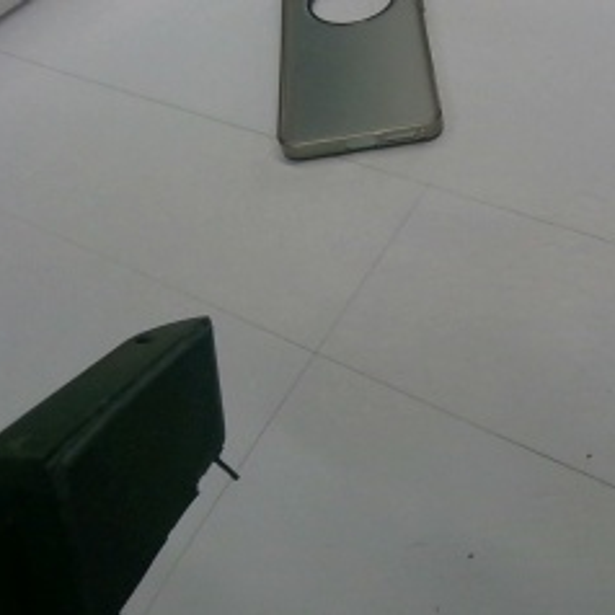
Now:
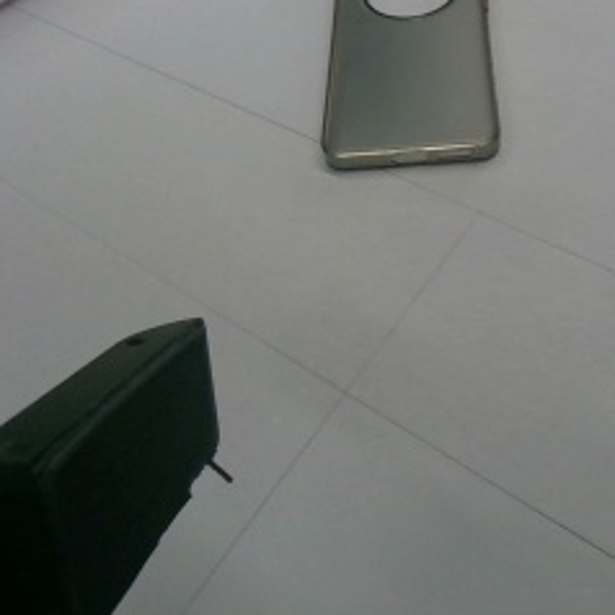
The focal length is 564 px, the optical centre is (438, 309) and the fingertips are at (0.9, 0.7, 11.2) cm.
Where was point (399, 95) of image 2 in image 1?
[347, 89]
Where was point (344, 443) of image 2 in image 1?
[318, 396]
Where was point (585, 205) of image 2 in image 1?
[524, 169]
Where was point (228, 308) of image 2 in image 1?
[200, 290]
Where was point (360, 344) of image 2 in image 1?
[326, 309]
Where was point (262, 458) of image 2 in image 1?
[241, 418]
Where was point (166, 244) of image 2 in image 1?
[137, 240]
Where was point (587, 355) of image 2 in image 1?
[535, 297]
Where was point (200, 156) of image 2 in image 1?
[164, 160]
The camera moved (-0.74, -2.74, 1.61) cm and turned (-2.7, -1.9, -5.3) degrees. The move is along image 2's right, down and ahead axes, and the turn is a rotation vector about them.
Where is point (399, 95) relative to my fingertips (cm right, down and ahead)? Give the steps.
In image 1: (347, 89)
Lens distortion: small
With the camera's turn undone = (347, 89) rotated by (2.7, 1.9, 5.3) degrees = (387, 52)
Shift in y = 52 - 95 = -43 px
Pixels from centre = 52 - 309 = -257 px
Depth = (focal length × move down - pixels from centre × move ahead) / shift = (564 × (-2.74) - (-257) × 1.61) / (-43) = (-1545.36 - (-413.77)) / (-43) = -1131.59 / (-43) = 26.3 cm
Right of the camera = (x - centre x) × depth / focal length = (399 - 438) × 26.3 / 564 = -1.8 cm
Down from the camera = (y - centre y) × depth / focal length = (95 - 309) × 26.3 / 564 = -10.0 cm
From the fingertips = (right, down, depth) - fingertips = (-1.8, -10.0, 26.3) - (0.9, 0.7, 11.2) = (-2.7, -10.7, 15.1) cm
Would closing now pinch that exact spot? no
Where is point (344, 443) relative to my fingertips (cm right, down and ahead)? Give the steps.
In image 1: (318, 396)
Lens distortion: small
With the camera's turn undone = (318, 396) rotated by (2.7, 1.9, 5.3) degrees = (332, 358)
Shift in y = 358 - 443 = -85 px
Pixels from centre = 358 - 309 = 49 px
Depth = (focal length × move down - pixels from centre × move ahead) / shift = (564 × (-2.74) - 49 × 1.61) / (-85) = (-1545.36 - 78.89) / (-85) = -1624.25 / (-85) = 19.1 cm
Right of the camera = (x - centre x) × depth / focal length = (344 - 438) × 19.1 / 564 = -3.2 cm
Down from the camera = (y - centre y) × depth / focal length = (443 - 309) × 19.1 / 564 = 4.5 cm
From the fingertips = (right, down, depth) - fingertips = (-3.2, 4.5, 19.1) - (0.9, 0.7, 11.2) = (-4.1, 3.8, 7.9) cm
Would closing now pinch that exact spot? no
